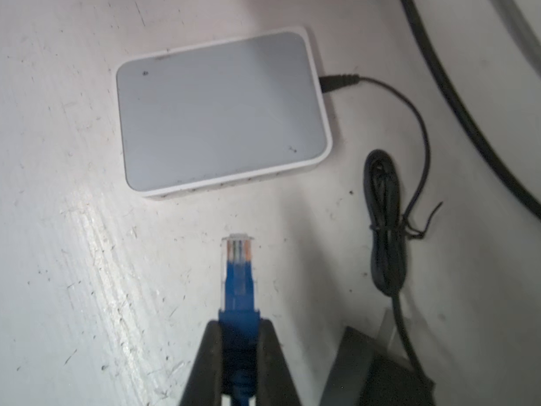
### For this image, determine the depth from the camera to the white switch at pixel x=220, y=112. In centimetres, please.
14.6 cm

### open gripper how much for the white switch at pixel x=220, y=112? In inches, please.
2.7 in

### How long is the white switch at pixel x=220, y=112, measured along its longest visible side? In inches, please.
4.0 in

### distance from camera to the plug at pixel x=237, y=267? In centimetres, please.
9.6 cm

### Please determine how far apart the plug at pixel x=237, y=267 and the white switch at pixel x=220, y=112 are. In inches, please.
3.0 in

